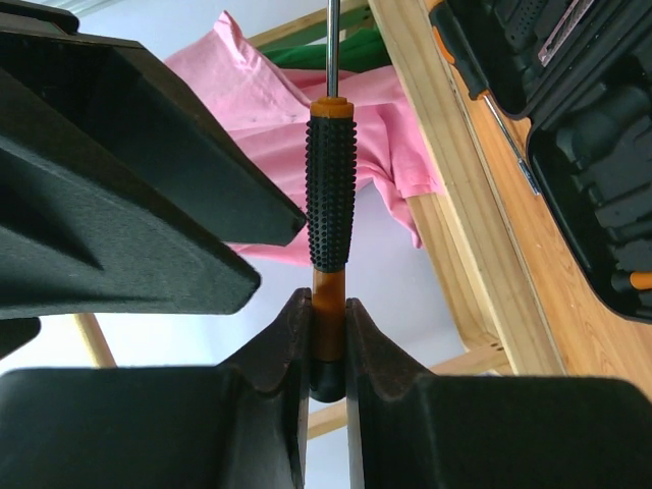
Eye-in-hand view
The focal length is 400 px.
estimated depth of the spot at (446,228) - 66.2 centimetres.
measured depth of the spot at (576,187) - 27.9 centimetres.
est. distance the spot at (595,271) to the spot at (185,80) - 37.6 centimetres.
